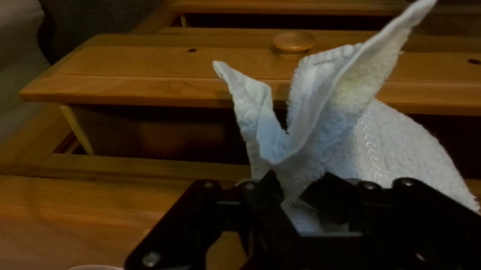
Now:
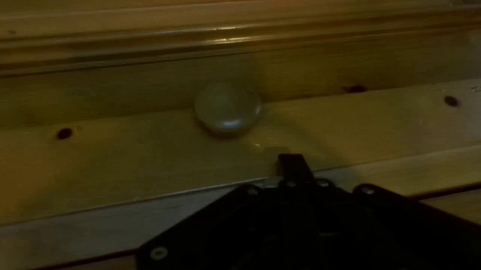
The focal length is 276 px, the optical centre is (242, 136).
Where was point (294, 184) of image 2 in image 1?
on the gripper
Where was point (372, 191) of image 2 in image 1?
on the gripper
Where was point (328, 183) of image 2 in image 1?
on the gripper
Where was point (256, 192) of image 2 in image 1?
on the gripper
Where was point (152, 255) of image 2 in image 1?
on the gripper
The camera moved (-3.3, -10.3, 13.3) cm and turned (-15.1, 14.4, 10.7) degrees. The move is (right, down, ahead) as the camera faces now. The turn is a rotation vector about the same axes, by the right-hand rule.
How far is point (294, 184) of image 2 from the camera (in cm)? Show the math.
In image 1: it moves with the camera, so can't triangulate
Estimated depth ≈ 12.7 cm
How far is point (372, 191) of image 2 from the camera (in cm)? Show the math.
In image 1: it moves with the camera, so can't triangulate
Estimated depth ≈ 11.9 cm
